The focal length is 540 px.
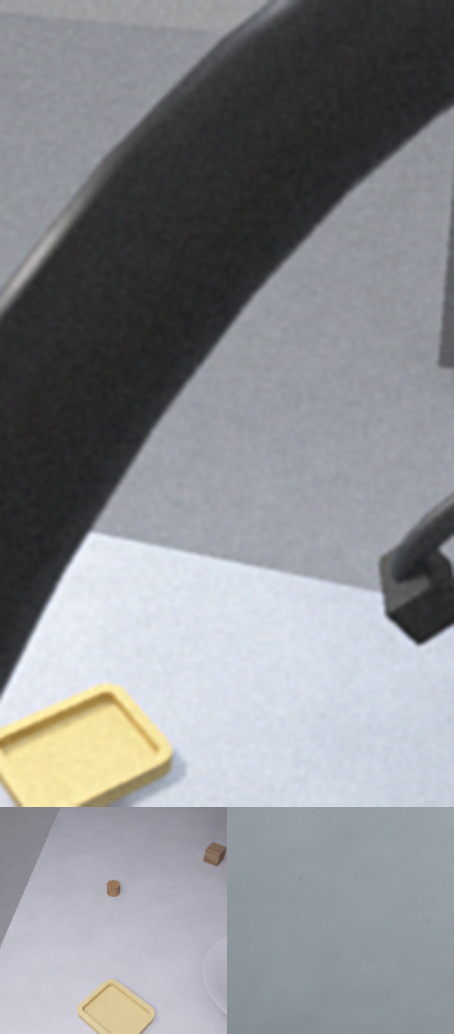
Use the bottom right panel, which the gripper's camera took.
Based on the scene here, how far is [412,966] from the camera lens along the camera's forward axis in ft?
1.38

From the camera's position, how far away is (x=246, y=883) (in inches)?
13.54

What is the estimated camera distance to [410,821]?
32.7 centimetres

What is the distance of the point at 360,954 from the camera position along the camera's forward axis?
404mm

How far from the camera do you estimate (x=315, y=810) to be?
0.31 metres

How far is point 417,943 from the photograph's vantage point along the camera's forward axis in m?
0.40

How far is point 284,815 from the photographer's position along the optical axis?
312mm
